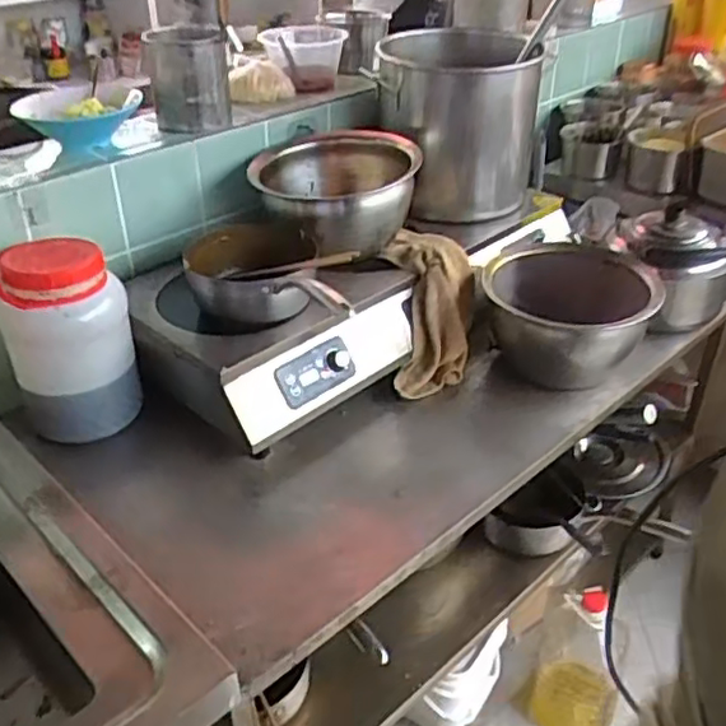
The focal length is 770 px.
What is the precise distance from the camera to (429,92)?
1.23 metres

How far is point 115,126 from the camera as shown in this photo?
1.24 meters

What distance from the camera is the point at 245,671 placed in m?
0.84

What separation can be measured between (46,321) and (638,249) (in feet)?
2.95

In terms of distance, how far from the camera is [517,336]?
1238 mm

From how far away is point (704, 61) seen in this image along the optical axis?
5.424 feet

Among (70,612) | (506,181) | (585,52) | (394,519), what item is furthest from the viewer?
(585,52)

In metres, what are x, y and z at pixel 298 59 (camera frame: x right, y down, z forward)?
(-0.120, -0.569, 1.445)

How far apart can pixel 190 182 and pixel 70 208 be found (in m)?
0.21

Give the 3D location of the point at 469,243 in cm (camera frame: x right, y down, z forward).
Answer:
(18.2, -20.3, 131.8)

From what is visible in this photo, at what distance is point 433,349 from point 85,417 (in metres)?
0.54

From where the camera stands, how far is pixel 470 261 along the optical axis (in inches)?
51.12

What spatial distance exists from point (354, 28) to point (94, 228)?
0.58 metres

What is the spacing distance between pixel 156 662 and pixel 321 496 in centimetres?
38.8

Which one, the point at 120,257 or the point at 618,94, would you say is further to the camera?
the point at 618,94

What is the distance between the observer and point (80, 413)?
1.14 m

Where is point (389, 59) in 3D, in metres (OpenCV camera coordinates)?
(0.042, -0.494, 1.255)

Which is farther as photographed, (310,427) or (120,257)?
(120,257)

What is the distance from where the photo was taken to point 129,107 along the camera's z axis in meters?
1.23

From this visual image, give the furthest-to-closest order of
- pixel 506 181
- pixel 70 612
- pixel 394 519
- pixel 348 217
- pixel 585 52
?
pixel 585 52 → pixel 506 181 → pixel 348 217 → pixel 394 519 → pixel 70 612

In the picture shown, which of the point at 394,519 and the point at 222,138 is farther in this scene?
the point at 222,138

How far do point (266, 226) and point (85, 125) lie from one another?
0.32m

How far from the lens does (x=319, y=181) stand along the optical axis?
136.4 centimetres
